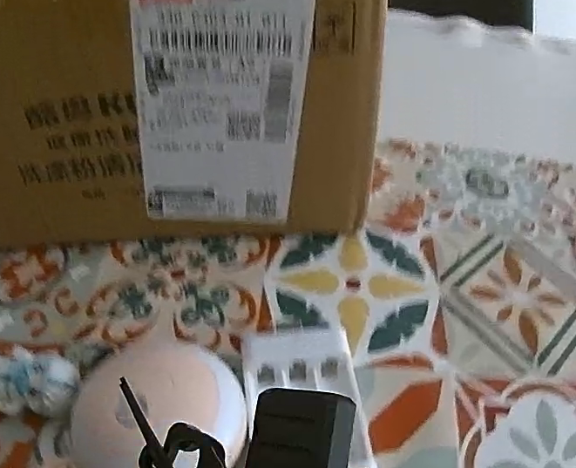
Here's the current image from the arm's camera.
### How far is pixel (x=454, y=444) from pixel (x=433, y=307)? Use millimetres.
Approximately 76mm.

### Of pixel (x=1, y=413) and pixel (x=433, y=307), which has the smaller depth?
Pixel (x=1, y=413).

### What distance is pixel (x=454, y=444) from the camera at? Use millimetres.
Approximately 207mm.

